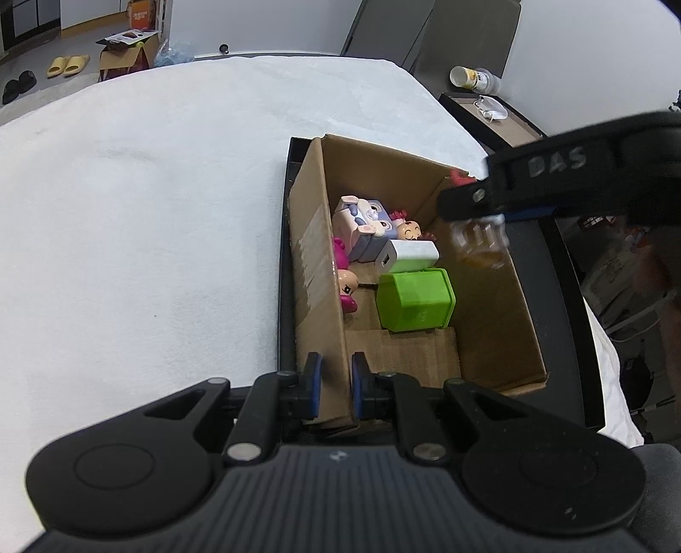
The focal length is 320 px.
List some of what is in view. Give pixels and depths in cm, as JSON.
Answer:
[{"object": "open cardboard box", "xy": [490, 306], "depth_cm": 23.8}, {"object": "green block", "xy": [415, 300], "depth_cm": 23.9}, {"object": "white charger", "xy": [411, 255], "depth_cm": 26.0}, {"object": "lilac rabbit cube", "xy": [362, 217], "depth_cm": 26.3}, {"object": "black tray", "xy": [566, 298], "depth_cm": 38.2}]

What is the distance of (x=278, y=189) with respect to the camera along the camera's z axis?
318 mm

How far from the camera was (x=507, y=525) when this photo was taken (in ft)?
0.12

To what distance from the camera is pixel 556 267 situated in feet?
1.33

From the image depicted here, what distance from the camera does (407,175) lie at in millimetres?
268

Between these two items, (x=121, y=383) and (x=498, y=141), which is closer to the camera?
(x=121, y=383)

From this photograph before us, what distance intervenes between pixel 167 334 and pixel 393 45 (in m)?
1.47

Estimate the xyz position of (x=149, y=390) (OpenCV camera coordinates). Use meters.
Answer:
(-0.139, 0.078, 0.195)

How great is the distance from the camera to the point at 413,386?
0.302 feet

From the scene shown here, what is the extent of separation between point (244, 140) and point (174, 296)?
21.3 centimetres

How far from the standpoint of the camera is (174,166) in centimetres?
29.5

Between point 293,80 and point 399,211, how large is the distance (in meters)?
0.32

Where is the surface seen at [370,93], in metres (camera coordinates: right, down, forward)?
(0.057, -0.335, 0.480)

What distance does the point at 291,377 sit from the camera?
104 mm

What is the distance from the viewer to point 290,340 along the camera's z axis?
9.03 inches

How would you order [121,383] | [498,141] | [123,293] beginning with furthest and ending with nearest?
[498,141]
[123,293]
[121,383]

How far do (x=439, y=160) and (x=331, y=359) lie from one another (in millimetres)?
397

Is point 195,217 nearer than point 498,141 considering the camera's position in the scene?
Yes
